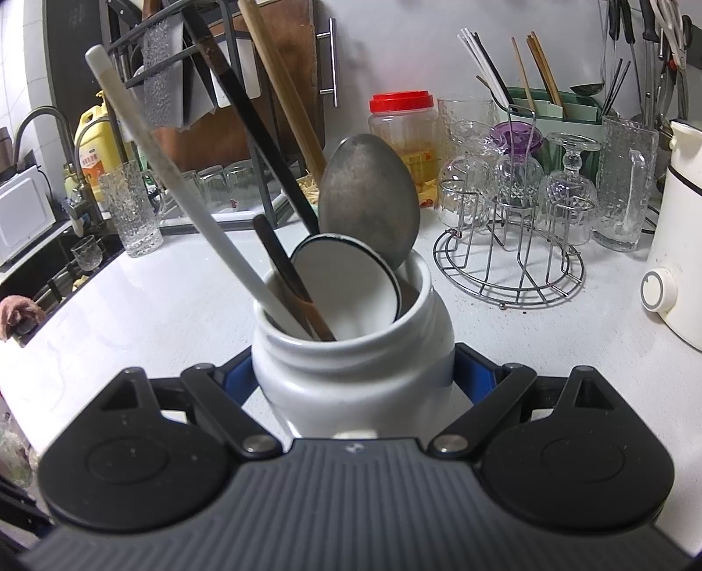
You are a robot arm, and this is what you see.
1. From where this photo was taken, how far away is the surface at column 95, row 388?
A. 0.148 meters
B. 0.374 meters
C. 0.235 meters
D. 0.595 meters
C. 0.235 meters
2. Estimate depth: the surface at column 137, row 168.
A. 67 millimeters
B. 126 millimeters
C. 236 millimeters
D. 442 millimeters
D. 442 millimeters
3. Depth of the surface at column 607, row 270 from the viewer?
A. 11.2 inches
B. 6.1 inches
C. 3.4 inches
A. 11.2 inches
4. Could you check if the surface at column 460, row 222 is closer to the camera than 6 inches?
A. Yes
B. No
B. No
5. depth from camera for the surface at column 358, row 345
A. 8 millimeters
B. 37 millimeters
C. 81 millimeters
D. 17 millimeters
C. 81 millimeters
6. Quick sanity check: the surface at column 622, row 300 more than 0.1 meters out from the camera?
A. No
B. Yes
B. Yes
